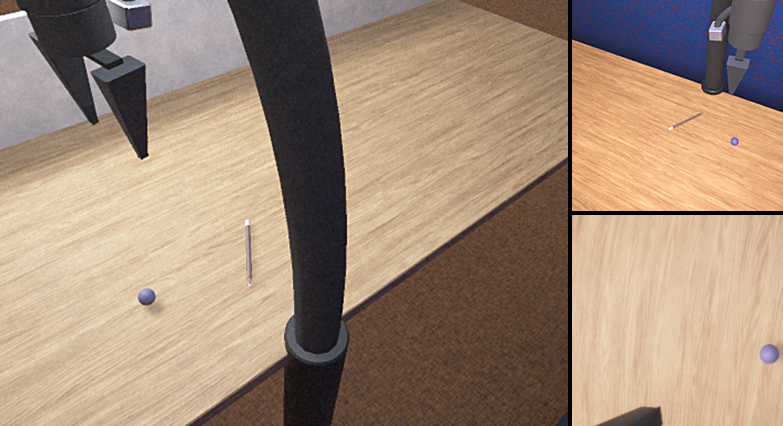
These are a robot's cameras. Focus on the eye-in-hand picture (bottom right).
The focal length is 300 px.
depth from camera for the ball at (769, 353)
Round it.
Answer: 0.35 m
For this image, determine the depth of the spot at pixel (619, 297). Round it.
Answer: 0.43 m
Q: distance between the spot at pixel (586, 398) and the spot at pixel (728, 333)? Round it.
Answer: 0.25 m
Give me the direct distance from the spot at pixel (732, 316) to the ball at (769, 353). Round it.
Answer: 0.07 m
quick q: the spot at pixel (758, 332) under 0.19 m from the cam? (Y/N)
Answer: N
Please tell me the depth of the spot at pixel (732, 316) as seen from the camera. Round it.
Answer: 0.39 m
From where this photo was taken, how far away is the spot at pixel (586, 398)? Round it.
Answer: 0.47 m
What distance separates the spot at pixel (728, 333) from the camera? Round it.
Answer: 0.39 m
